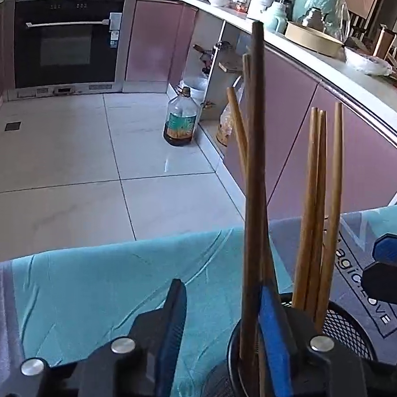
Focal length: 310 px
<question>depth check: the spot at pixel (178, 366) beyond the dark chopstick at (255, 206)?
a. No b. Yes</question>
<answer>b.</answer>
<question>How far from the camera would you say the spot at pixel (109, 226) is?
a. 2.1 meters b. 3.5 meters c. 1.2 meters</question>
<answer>c.</answer>
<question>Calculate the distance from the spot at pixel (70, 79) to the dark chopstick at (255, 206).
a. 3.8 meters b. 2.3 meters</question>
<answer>b.</answer>
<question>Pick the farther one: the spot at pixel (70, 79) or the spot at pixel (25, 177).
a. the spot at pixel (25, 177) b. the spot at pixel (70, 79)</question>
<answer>b.</answer>
